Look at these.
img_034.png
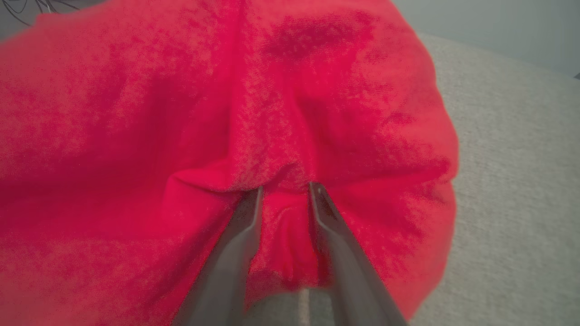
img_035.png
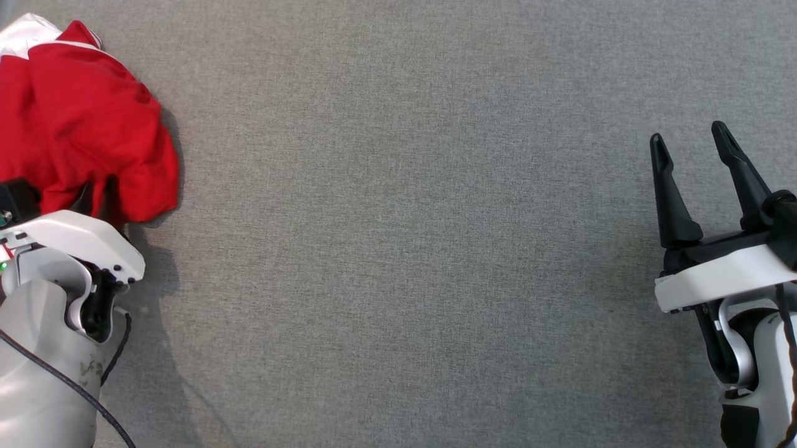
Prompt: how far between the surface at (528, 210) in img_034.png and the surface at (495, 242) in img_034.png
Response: 3.7 cm

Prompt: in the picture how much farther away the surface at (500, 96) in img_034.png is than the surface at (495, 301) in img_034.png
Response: 7.9 cm

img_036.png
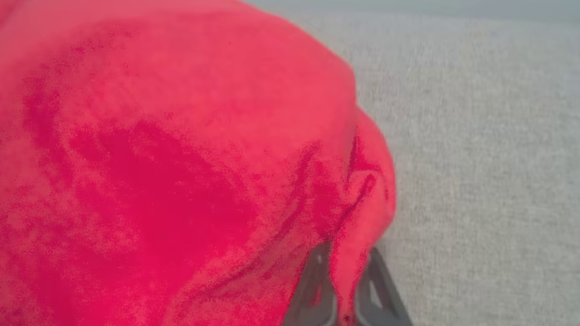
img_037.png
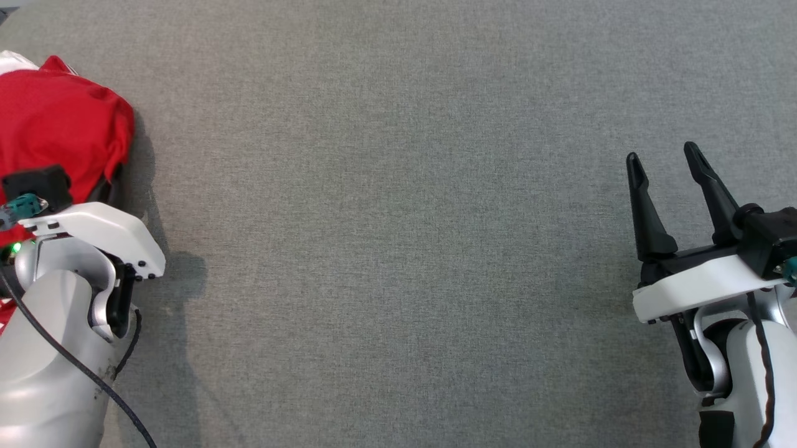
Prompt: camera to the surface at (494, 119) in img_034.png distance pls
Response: 16.4 cm

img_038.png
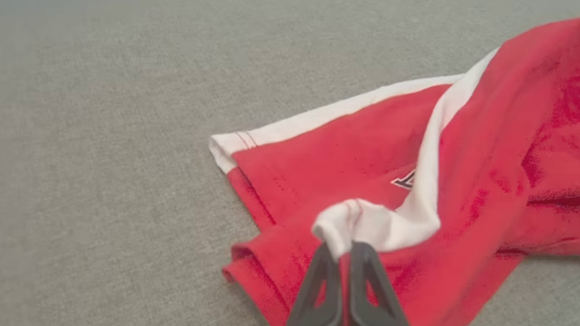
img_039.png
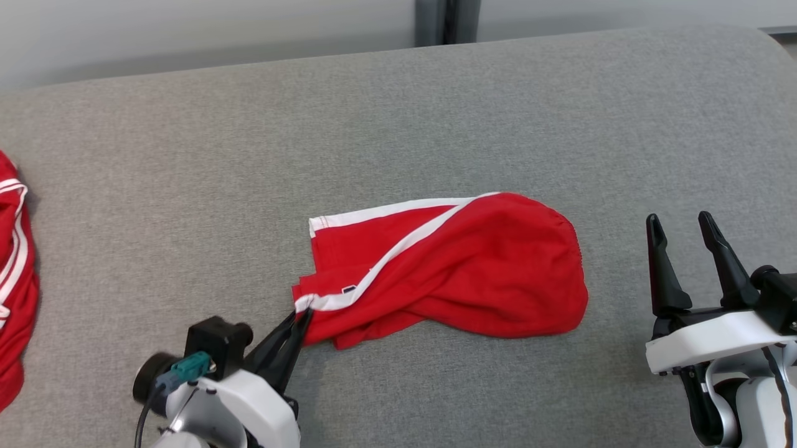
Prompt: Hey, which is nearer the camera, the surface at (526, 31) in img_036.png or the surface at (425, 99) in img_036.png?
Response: the surface at (425, 99) in img_036.png

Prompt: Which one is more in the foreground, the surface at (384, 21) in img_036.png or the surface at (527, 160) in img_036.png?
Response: the surface at (527, 160) in img_036.png

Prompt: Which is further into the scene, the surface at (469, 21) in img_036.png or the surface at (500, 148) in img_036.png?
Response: the surface at (469, 21) in img_036.png

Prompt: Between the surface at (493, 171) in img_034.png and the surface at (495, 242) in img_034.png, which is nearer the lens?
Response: the surface at (495, 242) in img_034.png

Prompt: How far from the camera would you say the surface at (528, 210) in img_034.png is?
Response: 12.6 cm

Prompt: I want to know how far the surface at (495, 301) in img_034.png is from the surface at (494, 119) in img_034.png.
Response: 13.3 cm

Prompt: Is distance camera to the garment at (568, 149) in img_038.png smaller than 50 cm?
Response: yes

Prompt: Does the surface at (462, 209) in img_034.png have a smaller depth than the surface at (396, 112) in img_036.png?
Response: yes

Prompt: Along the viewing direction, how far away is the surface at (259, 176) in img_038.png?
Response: 19.8 cm

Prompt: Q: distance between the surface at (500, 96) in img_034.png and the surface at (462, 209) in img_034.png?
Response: 13.1 cm

